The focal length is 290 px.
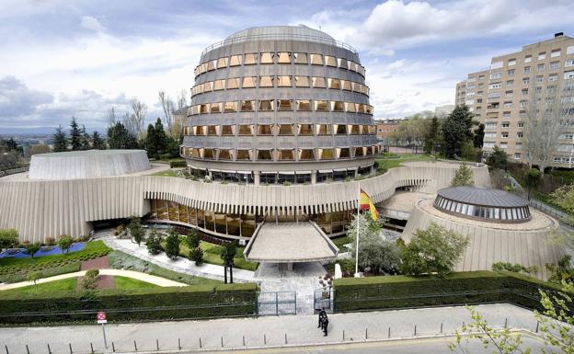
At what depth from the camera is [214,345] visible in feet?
64.8

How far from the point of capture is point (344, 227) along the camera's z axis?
132 ft

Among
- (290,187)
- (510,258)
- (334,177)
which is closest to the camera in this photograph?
(510,258)

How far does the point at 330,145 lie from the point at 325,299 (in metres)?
22.3

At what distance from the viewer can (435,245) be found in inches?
927

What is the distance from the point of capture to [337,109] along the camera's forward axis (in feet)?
136

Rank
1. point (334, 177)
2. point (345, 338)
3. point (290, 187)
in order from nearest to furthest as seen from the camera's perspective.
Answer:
1. point (345, 338)
2. point (290, 187)
3. point (334, 177)

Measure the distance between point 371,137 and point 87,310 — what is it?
41.3m

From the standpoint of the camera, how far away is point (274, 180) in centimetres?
4031

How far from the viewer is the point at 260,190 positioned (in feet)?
119

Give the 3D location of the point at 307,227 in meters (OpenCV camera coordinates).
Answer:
(2.56, 6.26, 35.72)

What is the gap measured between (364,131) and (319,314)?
30970 millimetres

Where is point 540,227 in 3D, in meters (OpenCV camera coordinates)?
(25.38, 5.07, 28.89)

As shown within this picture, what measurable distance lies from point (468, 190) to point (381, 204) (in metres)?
13.1

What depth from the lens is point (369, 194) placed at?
40.6 metres

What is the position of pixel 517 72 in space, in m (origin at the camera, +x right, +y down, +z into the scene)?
(61.35, -27.92, 76.81)

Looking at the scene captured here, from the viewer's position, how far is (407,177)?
5106cm

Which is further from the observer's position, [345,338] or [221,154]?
[221,154]

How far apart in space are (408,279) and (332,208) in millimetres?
14836

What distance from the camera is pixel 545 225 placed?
29.5 metres

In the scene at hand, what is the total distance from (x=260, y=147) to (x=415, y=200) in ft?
84.8

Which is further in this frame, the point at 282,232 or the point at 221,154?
the point at 221,154
